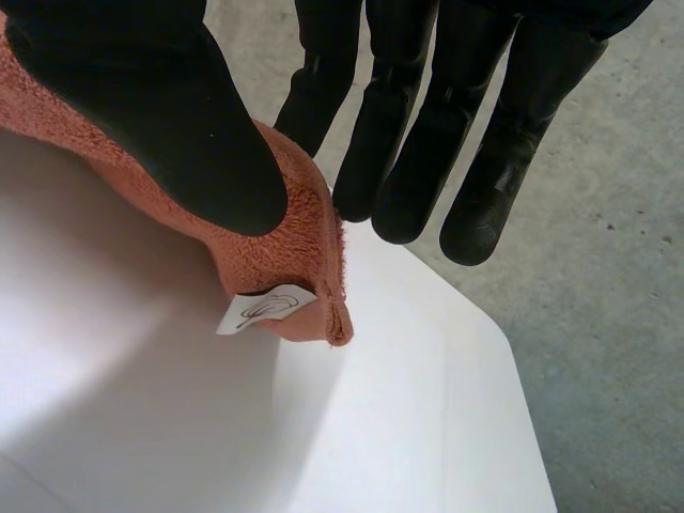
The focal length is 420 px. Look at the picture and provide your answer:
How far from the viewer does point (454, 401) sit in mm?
374

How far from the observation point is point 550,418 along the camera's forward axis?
0.691 metres

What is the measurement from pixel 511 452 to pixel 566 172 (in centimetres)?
38.2

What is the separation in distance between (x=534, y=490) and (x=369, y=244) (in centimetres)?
32.7

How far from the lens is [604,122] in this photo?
542 mm

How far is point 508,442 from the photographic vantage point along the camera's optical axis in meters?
0.385

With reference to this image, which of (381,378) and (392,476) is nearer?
(392,476)

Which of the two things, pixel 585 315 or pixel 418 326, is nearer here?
pixel 418 326

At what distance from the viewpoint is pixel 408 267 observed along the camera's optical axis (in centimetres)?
59.3

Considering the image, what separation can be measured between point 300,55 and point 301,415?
52.4 centimetres

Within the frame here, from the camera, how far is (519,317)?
64.9cm

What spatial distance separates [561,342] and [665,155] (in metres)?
0.296

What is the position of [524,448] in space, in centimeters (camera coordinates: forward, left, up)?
(39.9, -17.8, -18.7)

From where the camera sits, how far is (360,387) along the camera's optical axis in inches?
12.02

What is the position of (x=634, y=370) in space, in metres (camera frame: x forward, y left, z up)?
(0.633, -0.449, -0.178)

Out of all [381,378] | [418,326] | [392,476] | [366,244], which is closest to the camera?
[392,476]

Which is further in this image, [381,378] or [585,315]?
[585,315]

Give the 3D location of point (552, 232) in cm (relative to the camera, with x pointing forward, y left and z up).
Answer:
(60.0, -30.6, 2.9)

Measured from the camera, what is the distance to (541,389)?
678 millimetres

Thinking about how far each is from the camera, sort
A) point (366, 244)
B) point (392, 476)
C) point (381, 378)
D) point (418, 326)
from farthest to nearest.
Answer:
point (366, 244), point (418, 326), point (381, 378), point (392, 476)

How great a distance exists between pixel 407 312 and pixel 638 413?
474 mm

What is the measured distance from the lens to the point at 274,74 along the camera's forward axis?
621mm

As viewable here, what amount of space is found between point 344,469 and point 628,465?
0.688m
